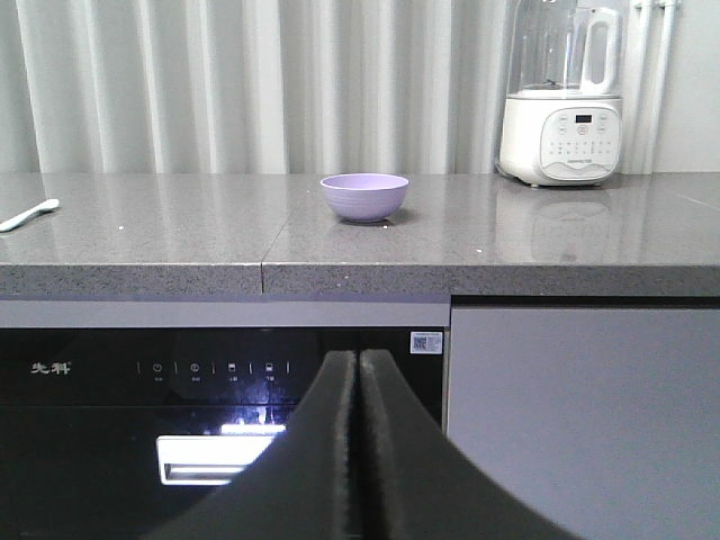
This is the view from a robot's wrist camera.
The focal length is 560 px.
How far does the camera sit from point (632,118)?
approx. 119.0 cm
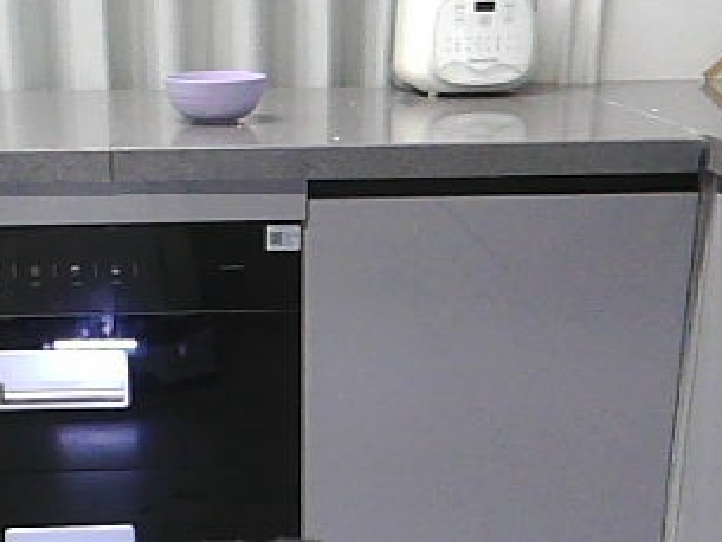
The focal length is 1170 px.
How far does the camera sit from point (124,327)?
approx. 137.9 cm
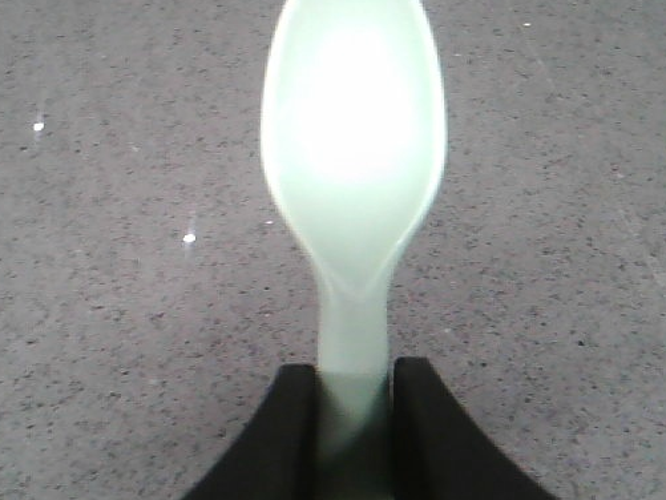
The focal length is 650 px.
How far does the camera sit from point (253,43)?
approx. 43.0 cm
